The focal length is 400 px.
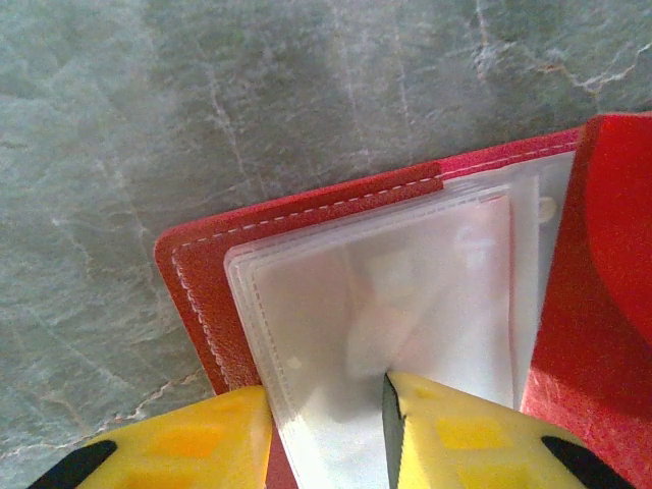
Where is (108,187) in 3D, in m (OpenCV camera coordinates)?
(-0.039, -0.011, 0.073)

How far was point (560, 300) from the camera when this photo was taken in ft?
0.304

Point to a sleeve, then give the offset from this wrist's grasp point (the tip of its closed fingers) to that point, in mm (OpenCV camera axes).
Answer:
(408, 305), offset (17, -22, -8)

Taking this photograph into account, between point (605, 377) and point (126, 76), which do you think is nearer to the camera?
point (126, 76)

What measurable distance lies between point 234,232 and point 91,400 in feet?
0.180

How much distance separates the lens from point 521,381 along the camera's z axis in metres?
0.102

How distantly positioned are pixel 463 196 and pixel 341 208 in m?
0.025

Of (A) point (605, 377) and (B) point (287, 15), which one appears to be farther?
(A) point (605, 377)

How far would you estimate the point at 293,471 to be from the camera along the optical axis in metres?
0.098

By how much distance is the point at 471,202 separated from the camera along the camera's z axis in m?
0.081

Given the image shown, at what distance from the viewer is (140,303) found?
0.274 ft

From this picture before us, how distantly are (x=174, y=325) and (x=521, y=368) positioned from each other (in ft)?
0.276

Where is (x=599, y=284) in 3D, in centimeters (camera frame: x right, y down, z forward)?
(6.2, 0.9, 8.8)

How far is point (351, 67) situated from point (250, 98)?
0.019 meters

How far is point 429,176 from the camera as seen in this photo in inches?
3.17

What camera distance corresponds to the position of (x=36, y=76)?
0.211ft

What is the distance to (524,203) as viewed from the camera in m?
0.084
